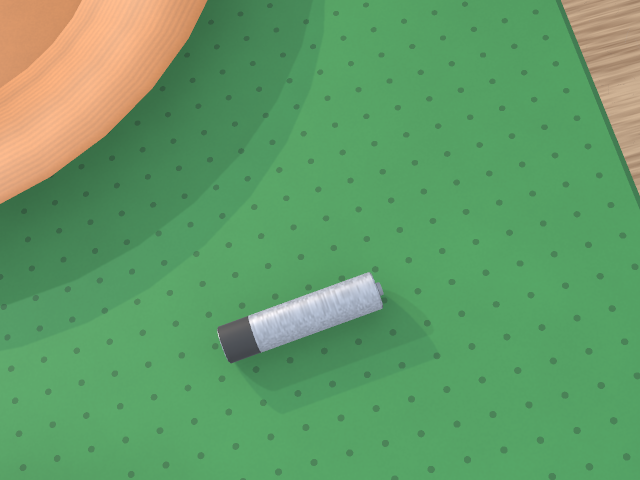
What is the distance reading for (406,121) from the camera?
0.33 meters

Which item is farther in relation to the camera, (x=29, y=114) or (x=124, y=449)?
(x=29, y=114)

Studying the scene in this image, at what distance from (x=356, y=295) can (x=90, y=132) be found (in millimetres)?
91

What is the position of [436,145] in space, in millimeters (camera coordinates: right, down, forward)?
(34, -27, 324)

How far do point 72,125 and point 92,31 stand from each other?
0.124 feet

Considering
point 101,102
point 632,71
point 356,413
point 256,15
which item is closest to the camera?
point 356,413

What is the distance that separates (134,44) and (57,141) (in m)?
0.04

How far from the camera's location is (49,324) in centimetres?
31.9

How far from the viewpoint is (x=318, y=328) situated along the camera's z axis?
30.0cm

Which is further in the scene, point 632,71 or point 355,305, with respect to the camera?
point 632,71

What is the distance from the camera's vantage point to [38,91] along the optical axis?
341mm

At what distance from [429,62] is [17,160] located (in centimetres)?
12.4

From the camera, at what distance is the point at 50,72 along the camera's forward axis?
1.130 feet

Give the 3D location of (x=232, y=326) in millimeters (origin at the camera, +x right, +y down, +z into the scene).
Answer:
(-23, 23, 300)

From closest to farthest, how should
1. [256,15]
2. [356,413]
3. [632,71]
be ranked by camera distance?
[356,413], [256,15], [632,71]

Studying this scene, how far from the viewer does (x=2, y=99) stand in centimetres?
34.5

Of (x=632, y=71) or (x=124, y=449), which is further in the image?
(x=632, y=71)

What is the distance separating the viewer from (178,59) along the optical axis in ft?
1.15

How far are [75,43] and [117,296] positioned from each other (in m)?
0.08

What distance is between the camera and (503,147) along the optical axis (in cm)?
32.1

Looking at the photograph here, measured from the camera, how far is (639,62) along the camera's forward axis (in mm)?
1070

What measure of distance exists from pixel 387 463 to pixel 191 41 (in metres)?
0.15

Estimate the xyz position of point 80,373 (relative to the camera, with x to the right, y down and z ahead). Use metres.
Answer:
(-0.066, 0.037, 0.311)
